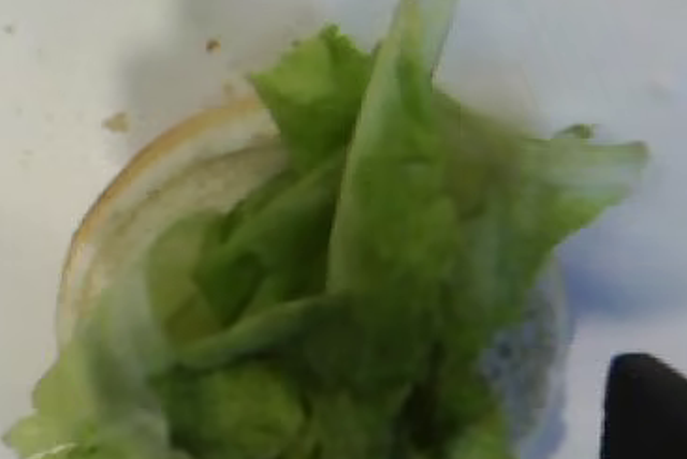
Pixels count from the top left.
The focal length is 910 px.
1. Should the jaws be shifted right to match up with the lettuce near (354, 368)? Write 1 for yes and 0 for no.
1
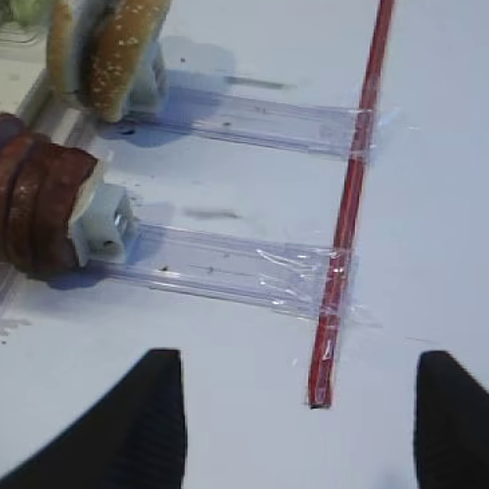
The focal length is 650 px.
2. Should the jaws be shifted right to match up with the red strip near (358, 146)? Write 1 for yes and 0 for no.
1
